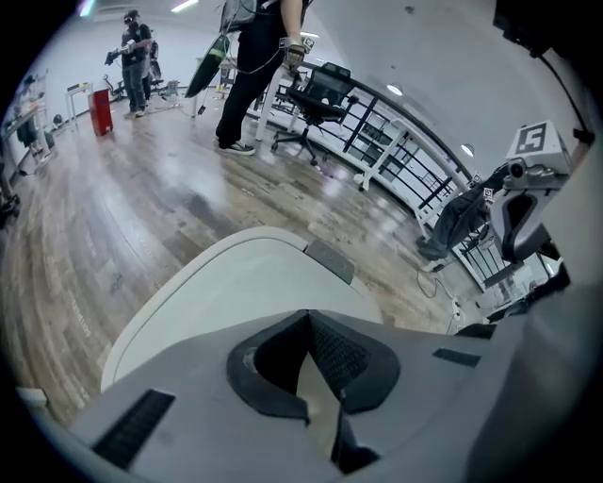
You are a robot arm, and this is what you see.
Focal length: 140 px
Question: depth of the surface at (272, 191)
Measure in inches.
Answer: 33.4 in

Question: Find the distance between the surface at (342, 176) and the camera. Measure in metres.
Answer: 1.435 m

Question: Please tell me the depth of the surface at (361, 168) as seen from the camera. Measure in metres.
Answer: 1.715 m

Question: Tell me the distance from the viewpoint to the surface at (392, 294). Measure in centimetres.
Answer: 73.8 cm

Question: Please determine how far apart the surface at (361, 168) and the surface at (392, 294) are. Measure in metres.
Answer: 1.631 m

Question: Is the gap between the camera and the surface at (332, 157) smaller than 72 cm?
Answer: nope

